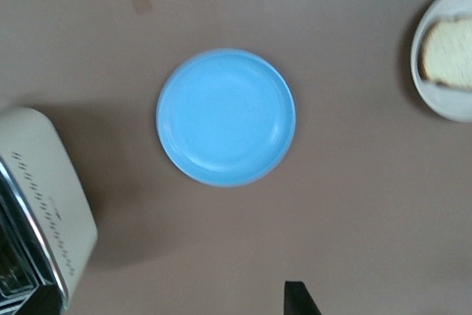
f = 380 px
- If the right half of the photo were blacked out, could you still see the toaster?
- yes
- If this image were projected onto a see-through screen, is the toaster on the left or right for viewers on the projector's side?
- left
